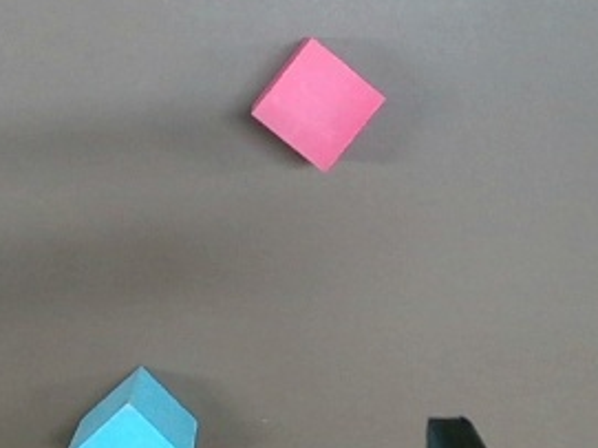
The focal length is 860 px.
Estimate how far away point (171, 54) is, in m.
0.58
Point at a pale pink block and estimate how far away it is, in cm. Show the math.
Position in the image: (314, 104)
Edges: (279, 72), (356, 135)
Apparent span = sqrt((356 - 279)**2 + (135 - 72)**2) = 99 px
Physical span ~ 6.0 cm
Depth = focal length * physical span / apparent span = 860 * 6.0 / 99 = 52.1 cm
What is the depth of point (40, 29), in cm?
57.8
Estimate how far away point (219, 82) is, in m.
0.58
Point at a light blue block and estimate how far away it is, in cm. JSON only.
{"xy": [133, 442], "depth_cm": 54.9}
